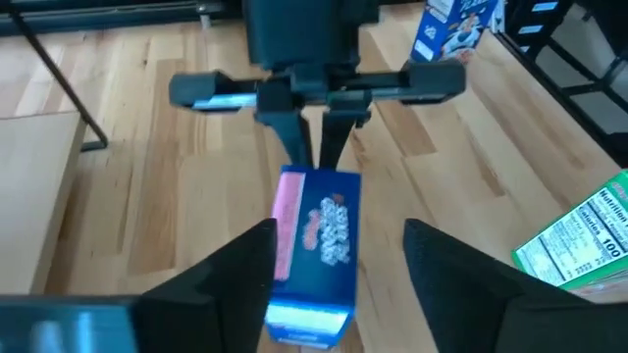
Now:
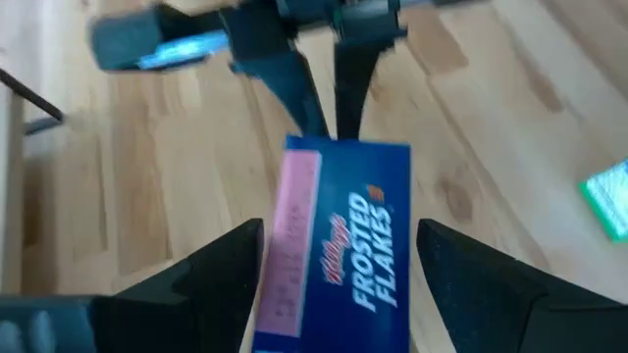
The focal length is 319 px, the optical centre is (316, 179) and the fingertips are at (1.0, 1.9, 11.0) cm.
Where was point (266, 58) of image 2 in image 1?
[279, 114]
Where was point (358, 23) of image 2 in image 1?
[342, 103]
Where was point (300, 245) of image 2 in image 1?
[290, 227]
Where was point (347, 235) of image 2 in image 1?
[319, 222]
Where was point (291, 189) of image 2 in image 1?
[284, 194]
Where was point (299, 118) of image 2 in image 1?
[293, 155]
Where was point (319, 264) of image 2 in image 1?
[301, 238]
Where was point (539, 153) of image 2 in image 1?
[483, 224]
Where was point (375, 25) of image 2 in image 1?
[352, 106]
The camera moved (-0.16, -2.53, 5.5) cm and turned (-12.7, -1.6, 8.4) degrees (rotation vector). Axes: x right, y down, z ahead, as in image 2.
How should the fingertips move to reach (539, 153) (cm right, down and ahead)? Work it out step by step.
In image 1: (483, 224)
Lens distortion: small
Corrected for the turn = (483, 224) rotated by (12.7, 1.6, -8.4) degrees = (495, 127)
Parallax in x = 495 - 539 = -44 px
Pixels from centre = 495 - 316 = 179 px
Depth = (focal length * move right - pixels from centre * move ahead) / parallax = (319 * (-0.16) - 179 * 5.5) / (-44) = (-51.04 - 984.5) / (-44) = -1035.54 / (-44) = 23.5 cm
Right of the camera ≈ 16.6 cm
Down from the camera ≈ -1.9 cm
From the fingertips = (right, down, depth) - fingertips = (16.6, -1.9, 23.5) - (1.0, 1.9, 11.0) = (15.6, -3.8, 12.5) cm
If I closed now, would that point be between the fingertips? no
